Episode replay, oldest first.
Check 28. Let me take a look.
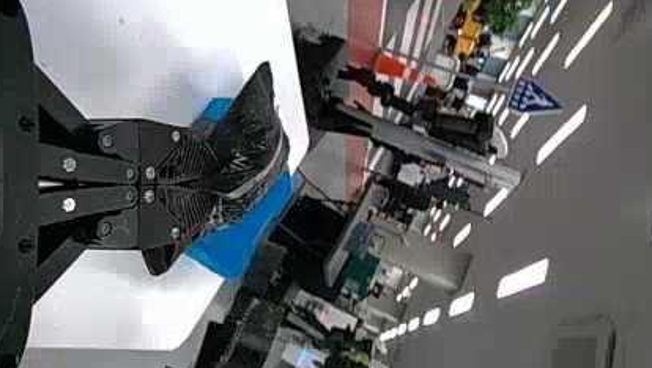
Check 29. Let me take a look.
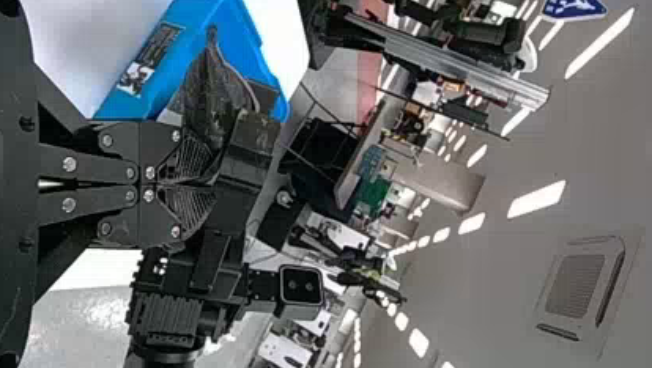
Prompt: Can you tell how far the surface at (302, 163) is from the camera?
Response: Maybe 9.8 feet.

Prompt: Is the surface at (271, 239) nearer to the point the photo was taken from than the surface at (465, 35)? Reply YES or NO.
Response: NO.

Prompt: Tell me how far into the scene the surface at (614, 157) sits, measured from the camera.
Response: Roughly 10.1 feet.

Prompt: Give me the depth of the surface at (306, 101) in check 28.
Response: Somewhere near 6.2 feet.

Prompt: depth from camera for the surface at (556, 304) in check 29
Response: Its depth is about 9.2 feet.

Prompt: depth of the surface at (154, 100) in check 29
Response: Around 1.1 feet.

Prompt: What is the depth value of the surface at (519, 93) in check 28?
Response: That's 11.1 feet.

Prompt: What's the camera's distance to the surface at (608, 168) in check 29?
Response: Maybe 10.2 feet.

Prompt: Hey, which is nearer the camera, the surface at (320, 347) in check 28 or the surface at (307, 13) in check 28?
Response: That's the surface at (307, 13) in check 28.

